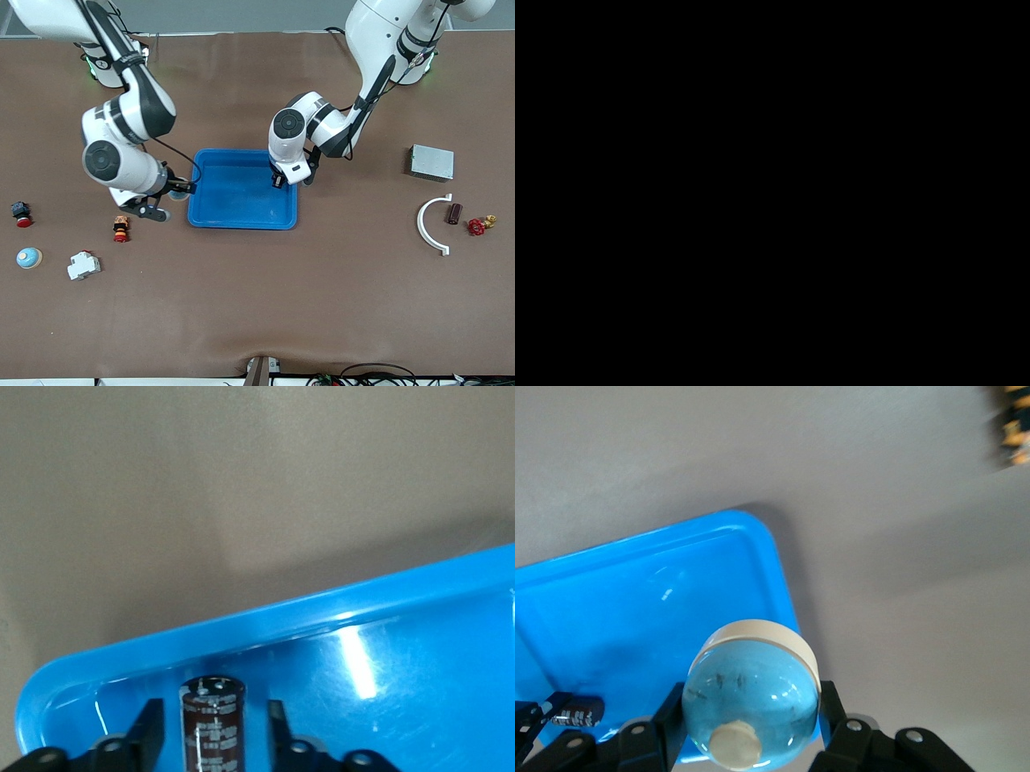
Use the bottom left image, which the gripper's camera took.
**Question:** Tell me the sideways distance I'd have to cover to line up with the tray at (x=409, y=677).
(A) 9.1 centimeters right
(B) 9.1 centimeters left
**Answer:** (A)

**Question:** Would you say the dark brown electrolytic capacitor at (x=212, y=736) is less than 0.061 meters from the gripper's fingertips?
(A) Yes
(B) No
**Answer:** (A)

